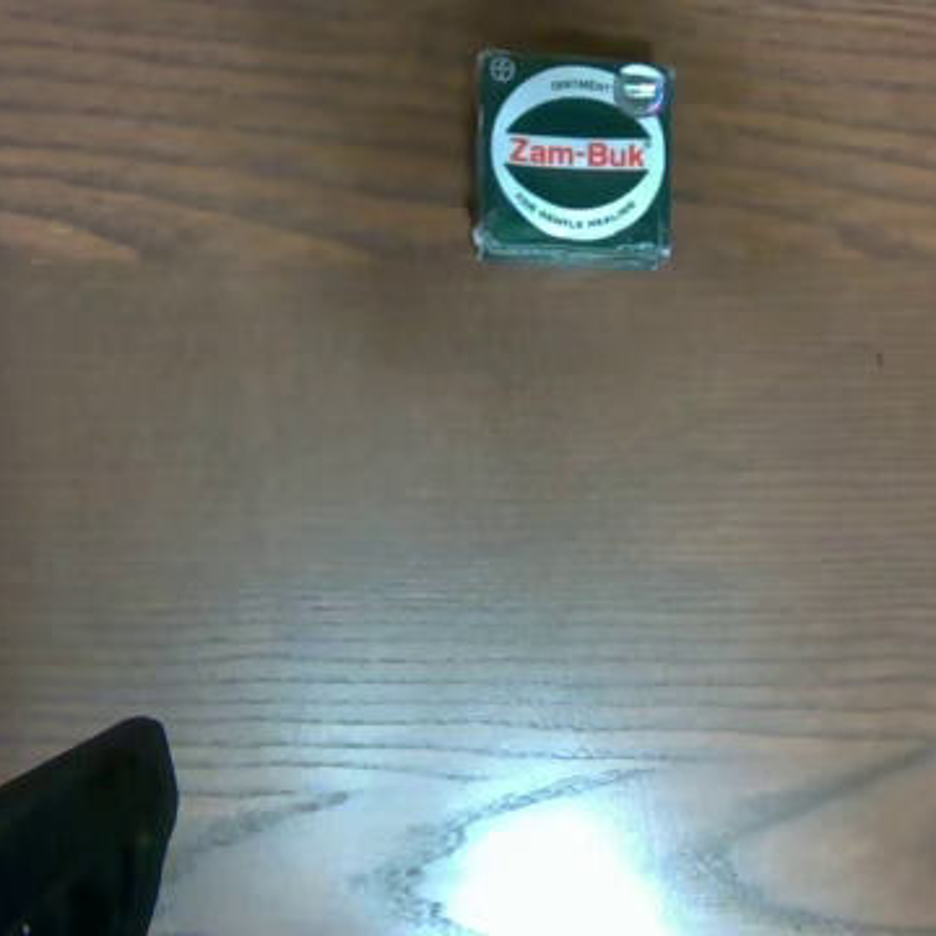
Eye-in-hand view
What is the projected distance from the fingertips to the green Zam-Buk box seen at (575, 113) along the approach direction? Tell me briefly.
Approximately 0.222 metres.
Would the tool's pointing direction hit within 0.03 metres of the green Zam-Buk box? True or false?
False
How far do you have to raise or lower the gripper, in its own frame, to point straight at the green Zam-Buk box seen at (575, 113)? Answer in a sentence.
You'd move 0.056 metres up.
